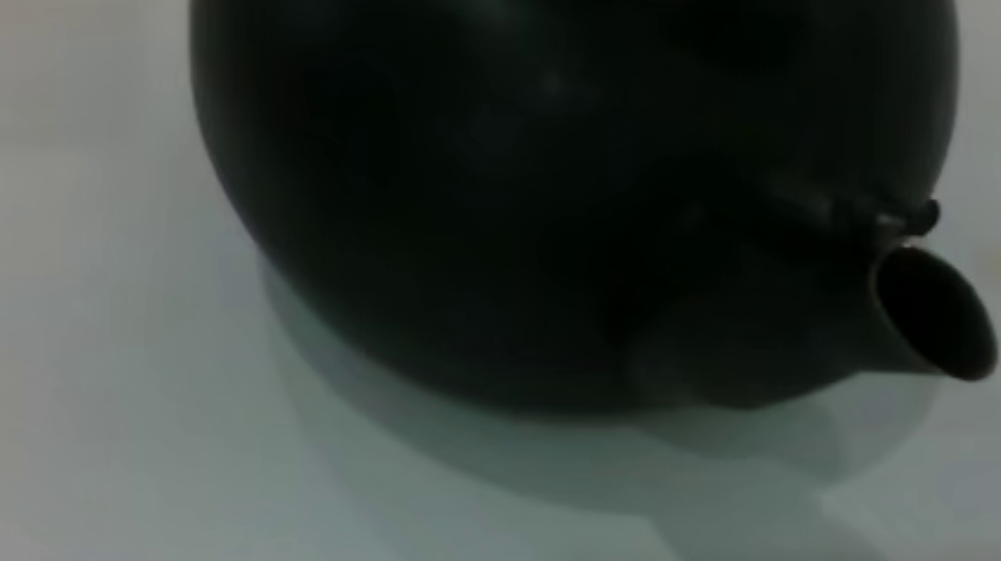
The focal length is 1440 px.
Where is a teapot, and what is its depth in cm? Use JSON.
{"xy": [590, 148], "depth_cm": 20.2}
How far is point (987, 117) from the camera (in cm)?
34.7
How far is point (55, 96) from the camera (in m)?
0.30
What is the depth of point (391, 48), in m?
0.21
